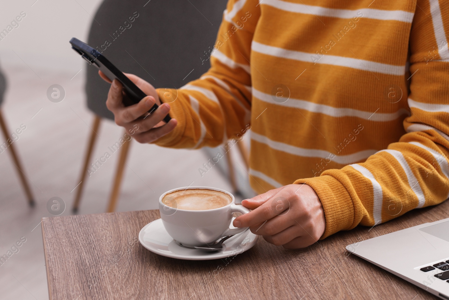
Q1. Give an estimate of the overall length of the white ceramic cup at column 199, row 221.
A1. 9.9 cm

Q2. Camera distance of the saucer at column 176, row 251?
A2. 69.7 cm

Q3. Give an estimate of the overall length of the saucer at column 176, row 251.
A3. 13.0 cm

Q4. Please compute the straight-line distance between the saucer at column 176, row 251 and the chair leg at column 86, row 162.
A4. 110.0 cm

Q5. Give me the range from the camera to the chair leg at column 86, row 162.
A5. 174.1 cm

